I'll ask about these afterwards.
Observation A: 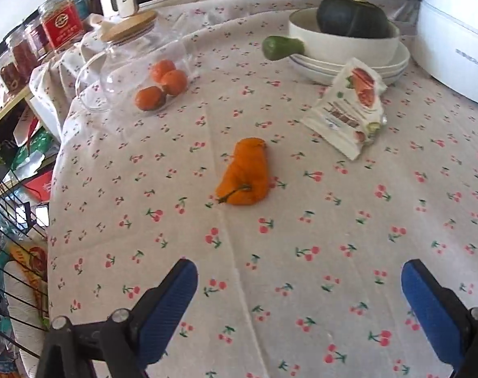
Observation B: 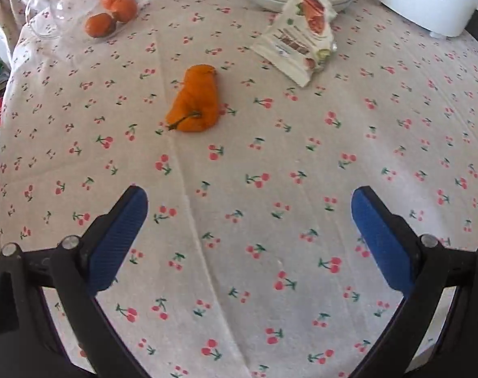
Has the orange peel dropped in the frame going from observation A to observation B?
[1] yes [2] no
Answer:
[2]
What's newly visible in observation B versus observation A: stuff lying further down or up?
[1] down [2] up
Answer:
[1]
